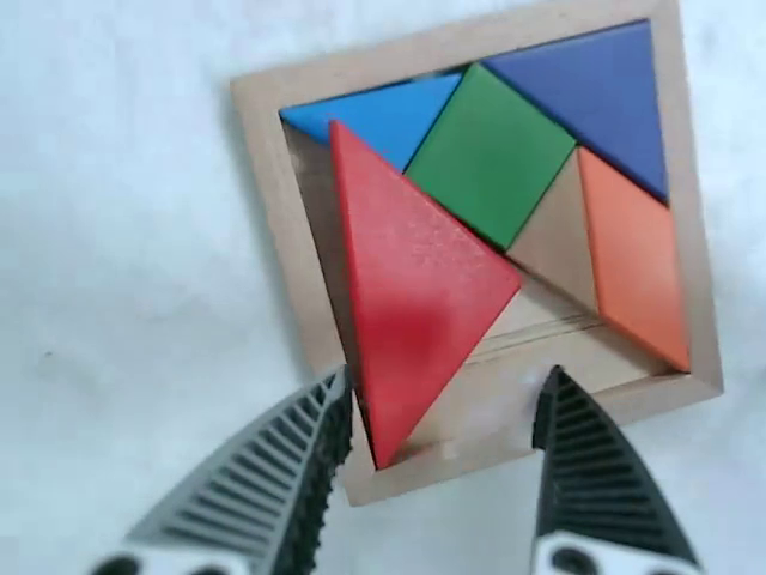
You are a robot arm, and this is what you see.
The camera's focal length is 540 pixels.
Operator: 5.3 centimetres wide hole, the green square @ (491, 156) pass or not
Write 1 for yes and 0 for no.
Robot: 1
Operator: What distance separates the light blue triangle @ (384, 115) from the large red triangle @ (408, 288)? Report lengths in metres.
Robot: about 0.042 metres
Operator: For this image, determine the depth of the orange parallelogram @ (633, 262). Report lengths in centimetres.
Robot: about 14.2 centimetres
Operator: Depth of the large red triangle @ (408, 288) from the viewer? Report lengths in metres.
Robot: about 0.135 metres
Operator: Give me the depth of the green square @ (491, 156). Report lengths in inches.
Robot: about 5.2 inches
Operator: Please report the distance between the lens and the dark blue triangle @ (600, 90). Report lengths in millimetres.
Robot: about 131 millimetres
